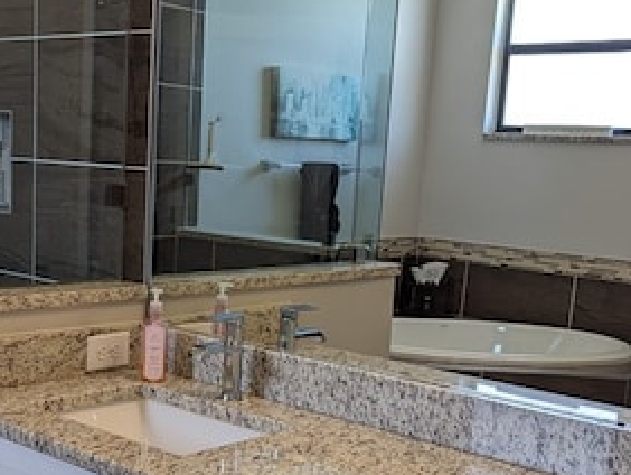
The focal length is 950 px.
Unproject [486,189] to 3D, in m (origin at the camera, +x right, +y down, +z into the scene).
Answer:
(0.27, -0.07, 1.54)

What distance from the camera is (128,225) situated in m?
2.18

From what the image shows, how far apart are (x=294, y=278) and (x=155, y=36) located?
2.09 ft

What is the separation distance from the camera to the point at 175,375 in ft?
6.70

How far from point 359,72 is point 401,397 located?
2.03 ft

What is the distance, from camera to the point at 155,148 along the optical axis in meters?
2.17

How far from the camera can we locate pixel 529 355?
1547 millimetres

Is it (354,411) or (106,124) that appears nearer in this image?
(354,411)

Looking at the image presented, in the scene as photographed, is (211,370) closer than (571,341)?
No

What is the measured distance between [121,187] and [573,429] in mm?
1185

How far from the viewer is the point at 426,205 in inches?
63.9

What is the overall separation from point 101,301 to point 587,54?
1.11 meters

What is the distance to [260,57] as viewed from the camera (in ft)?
6.82

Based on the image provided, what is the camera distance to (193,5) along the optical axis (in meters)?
2.16

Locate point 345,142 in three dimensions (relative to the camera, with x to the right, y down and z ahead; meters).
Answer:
(0.06, -0.18, 1.87)

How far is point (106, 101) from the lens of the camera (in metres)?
2.23

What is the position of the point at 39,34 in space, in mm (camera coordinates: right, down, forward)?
(-688, -501, 2370)

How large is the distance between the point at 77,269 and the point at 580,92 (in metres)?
1.26

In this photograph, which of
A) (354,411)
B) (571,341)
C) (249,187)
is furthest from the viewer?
(249,187)

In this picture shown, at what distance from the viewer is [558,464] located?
1.51 m

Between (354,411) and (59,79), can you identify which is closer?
(354,411)

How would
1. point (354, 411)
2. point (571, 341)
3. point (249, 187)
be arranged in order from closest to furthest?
point (571, 341) → point (354, 411) → point (249, 187)

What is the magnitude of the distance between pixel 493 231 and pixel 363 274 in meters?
0.34
